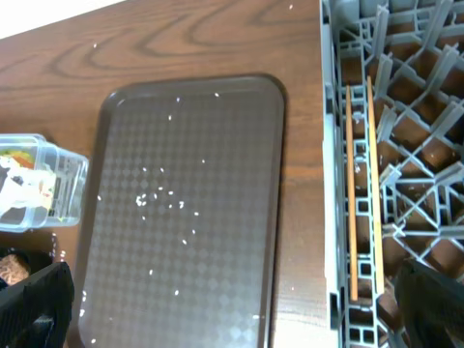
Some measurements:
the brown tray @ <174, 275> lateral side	left
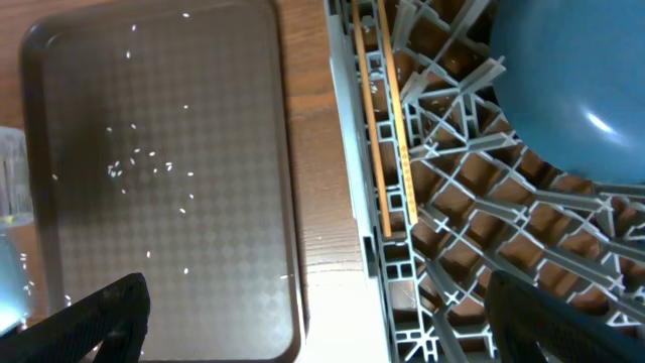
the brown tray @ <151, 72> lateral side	left
